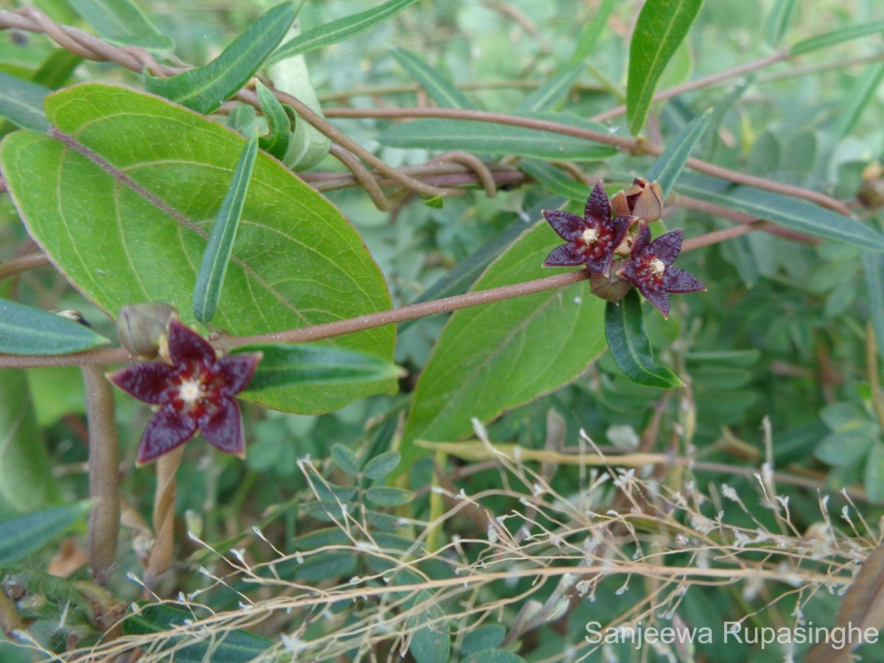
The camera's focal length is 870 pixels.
Quick sanity check: the small green leaflet at (224,237) more than 70mm out from the camera? Yes or no?
yes
Quick sanity check: pixel (552,130) more than 300mm out from the camera? Yes or no?
no
Quick sanity check: the pair of flowers more than 250mm out from the camera? Yes or no?
no
